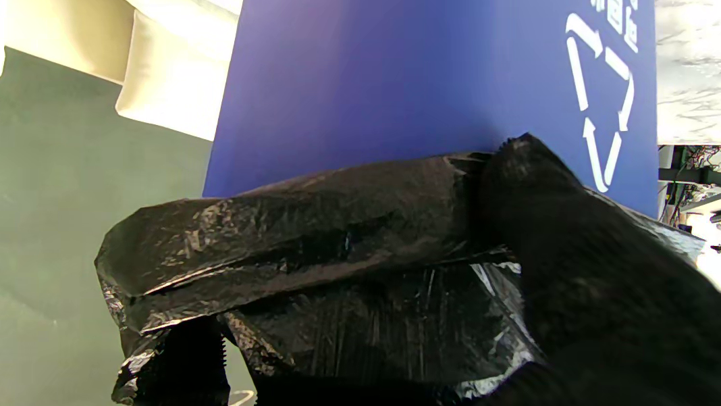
Question: Give me the range from the camera to the spot at (178,315). Answer in m. Just the number.
Answer: 0.084

Question: Give me the range from the camera to the bag at (329,243). Answer in m. Just the number.
Answer: 0.083

Question: Give me the range from the camera to the spot at (421,8). Answer in m. Just the number.
Answer: 0.108

Question: Give me the range from the camera to the spot at (175,59). Answer in m. Just the number.
Answer: 0.567

Question: Give me the range from the camera to the spot at (163,200). Answer in m. Just the number.
Answer: 0.588

